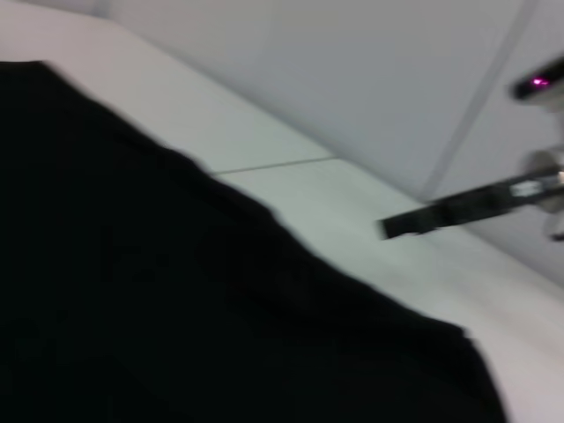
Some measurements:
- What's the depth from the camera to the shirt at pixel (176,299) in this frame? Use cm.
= 39.6
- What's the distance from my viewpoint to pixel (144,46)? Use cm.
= 107.3
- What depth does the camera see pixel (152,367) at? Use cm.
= 32.6
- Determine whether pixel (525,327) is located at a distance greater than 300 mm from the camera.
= yes
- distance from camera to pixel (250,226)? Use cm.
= 54.7
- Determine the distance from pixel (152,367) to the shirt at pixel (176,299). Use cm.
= 7.6
